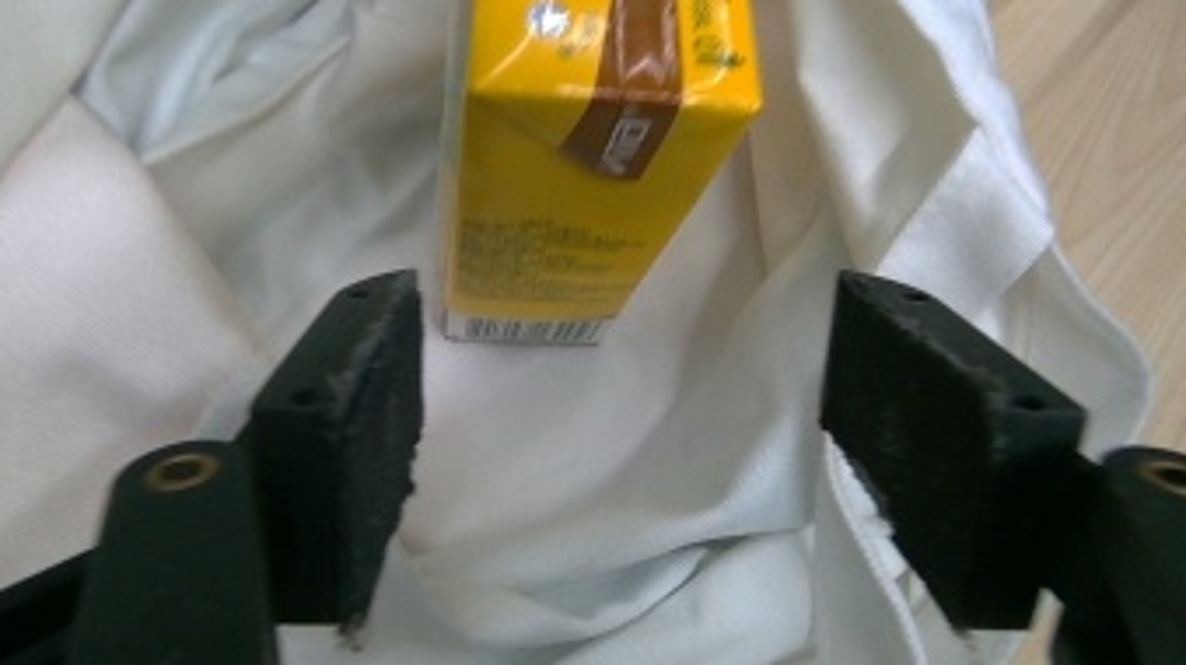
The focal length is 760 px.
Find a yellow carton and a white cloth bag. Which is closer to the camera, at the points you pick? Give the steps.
Yellow carton: at (603, 110), depth: about 10.2 cm
White cloth bag: at (134, 36), depth: about 17.1 cm
Depths: 10.2 < 17.1
Answer: yellow carton
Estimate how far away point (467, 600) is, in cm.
13.7
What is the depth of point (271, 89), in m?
0.200
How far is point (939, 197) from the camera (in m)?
0.143
